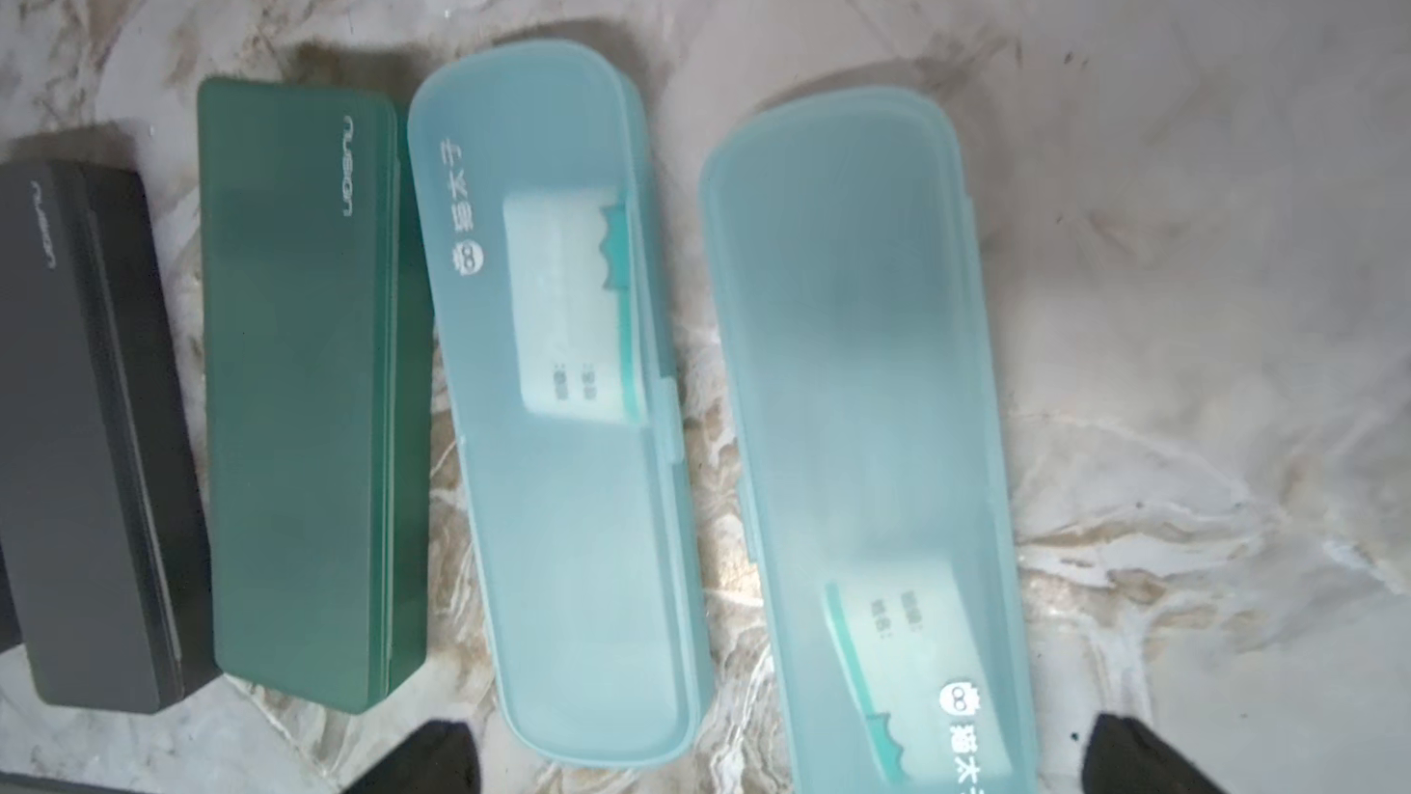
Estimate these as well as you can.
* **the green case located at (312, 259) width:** 7 centimeters
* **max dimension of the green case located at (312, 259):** 19 centimeters
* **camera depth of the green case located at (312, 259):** 21 centimeters
